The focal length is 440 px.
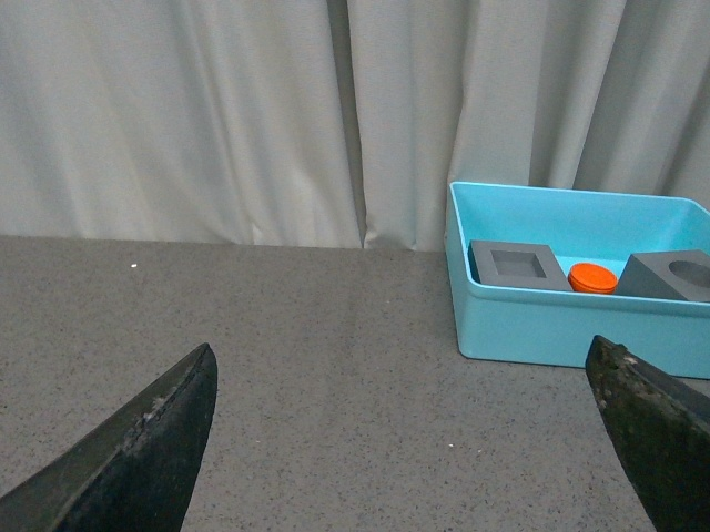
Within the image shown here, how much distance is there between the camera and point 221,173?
1.996ft

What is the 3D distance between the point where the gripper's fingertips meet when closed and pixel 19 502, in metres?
0.071

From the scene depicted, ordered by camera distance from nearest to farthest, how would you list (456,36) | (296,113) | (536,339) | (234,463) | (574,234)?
(234,463), (536,339), (456,36), (296,113), (574,234)

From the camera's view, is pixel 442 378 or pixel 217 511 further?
pixel 442 378

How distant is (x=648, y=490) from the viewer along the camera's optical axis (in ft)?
0.270

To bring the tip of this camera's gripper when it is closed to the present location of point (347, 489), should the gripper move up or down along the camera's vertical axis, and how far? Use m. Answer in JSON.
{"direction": "down", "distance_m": 0.154}

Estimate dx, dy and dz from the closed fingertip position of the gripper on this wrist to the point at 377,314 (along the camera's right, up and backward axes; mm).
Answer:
(18, -31, -431)

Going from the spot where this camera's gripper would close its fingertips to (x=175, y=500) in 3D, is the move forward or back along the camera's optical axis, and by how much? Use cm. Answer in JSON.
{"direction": "back", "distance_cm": 2.1}

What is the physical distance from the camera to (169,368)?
454 millimetres

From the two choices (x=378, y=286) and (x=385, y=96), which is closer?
(x=385, y=96)

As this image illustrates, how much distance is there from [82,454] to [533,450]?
394 millimetres

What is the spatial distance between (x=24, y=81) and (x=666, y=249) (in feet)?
2.880

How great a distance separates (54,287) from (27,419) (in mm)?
218

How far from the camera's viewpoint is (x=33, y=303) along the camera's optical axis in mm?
536

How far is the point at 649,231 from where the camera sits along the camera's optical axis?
24.23 inches

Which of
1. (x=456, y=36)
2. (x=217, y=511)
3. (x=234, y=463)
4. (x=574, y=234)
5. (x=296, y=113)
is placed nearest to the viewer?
(x=217, y=511)

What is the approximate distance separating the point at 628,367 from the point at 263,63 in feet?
1.786

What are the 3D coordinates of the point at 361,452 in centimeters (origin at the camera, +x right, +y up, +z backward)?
(0.6, -15.4, -37.9)

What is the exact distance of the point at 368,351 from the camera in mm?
480

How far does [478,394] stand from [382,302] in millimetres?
170

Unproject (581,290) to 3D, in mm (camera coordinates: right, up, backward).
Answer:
(261, -21, -506)

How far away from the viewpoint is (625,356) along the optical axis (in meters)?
0.089

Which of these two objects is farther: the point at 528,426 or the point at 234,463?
the point at 528,426

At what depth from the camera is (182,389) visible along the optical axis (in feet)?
0.266

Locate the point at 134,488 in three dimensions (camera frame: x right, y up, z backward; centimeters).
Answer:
(-3.4, -3.3, -6.8)

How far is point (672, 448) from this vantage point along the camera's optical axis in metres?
0.076

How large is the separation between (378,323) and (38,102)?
514mm
